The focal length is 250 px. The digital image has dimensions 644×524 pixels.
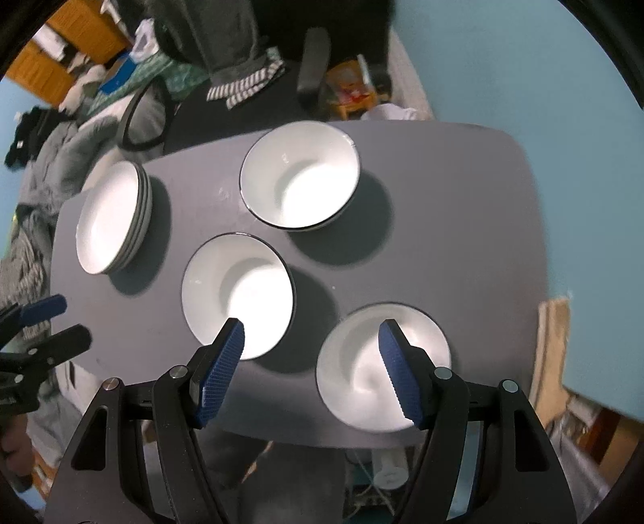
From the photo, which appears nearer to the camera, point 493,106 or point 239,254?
point 239,254

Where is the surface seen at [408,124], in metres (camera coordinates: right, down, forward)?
(0.108, -0.153, 0.233)

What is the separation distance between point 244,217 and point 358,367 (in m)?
0.18

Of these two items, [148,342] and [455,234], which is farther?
[148,342]

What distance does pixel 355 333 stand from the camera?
16.8 centimetres

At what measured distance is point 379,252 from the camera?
223 millimetres

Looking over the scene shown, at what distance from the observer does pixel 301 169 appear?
0.759 feet

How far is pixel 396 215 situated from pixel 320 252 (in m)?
0.08

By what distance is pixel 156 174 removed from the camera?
0.944 ft

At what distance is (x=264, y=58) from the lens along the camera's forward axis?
48.4 cm

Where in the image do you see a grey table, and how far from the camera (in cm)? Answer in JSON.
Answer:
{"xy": [462, 210], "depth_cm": 21.3}

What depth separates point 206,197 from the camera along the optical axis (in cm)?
26.8

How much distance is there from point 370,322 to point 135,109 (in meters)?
0.73

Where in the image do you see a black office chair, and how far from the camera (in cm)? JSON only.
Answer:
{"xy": [268, 102], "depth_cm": 51.2}

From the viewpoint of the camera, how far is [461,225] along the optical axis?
0.694 feet

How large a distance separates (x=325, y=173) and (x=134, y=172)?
0.804 ft

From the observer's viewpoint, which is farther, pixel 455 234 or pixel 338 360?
pixel 455 234

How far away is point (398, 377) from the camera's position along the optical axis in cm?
8.6

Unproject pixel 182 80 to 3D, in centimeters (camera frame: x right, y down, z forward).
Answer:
(-72.8, -100.9, 95.8)
